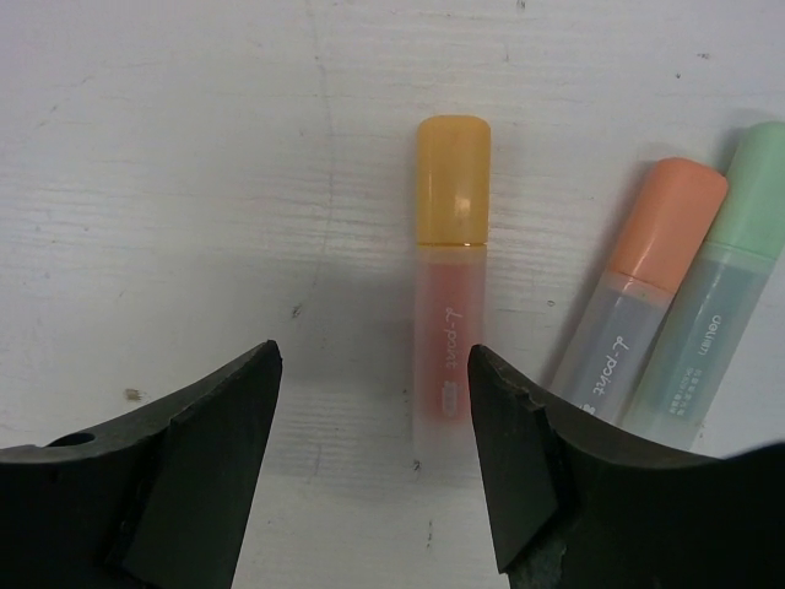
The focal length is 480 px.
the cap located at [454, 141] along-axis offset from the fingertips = 53 mm
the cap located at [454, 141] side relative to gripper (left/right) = right
